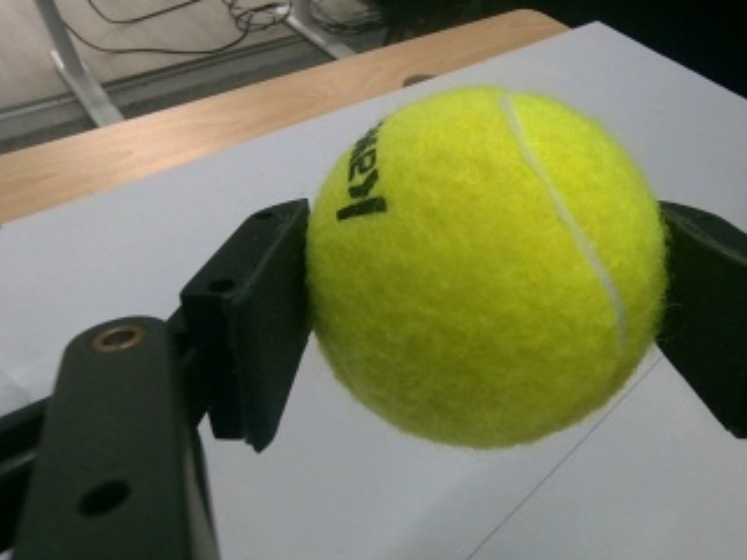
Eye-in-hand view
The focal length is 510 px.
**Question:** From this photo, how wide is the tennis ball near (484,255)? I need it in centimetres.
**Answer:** 6.4 cm

